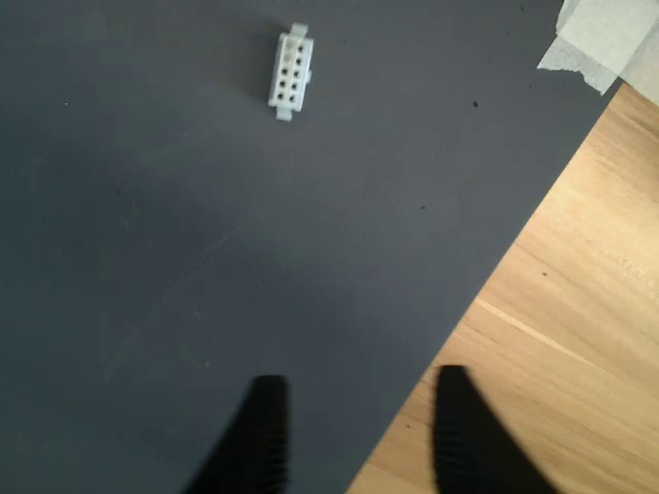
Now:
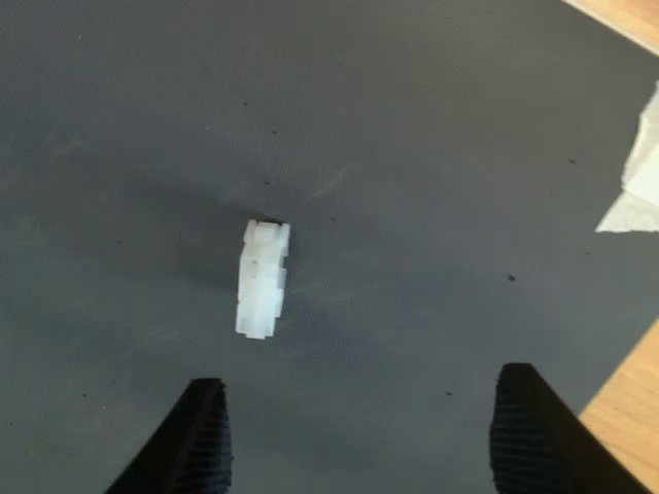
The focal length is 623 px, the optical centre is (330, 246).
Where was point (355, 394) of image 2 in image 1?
[347, 204]
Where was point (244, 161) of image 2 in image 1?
out of view
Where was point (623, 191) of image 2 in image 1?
[557, 37]
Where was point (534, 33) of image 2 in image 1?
out of view
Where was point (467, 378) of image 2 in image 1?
[437, 193]
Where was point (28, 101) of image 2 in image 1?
out of view
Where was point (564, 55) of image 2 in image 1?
out of view
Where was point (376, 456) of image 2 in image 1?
[359, 264]
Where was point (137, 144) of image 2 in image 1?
out of view
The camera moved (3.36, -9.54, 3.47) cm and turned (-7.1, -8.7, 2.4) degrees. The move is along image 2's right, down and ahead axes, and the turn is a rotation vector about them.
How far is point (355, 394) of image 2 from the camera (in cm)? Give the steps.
Same point in image 1: (347, 204)
Lens distortion: small
Without the rotation = (347, 204) rotated by (7.1, 8.7, -2.4) degrees = (440, 121)
Parallax in y = 121 - 394 = -273 px
Pixels from centre = 121 - 246 = -125 px
Depth = (focal length × move down - pixels from centre × move ahead) / parallax = (623 × (-9.54) - (-125) × 3.47) / (-273) = (-5943.42 - (-433.75)) / (-273) = -5509.67 / (-273) = 20.2 cm
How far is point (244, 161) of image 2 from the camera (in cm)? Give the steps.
Same point in image 1: out of view, so can't triangulate
Depth by eye ≈ 17.4 cm
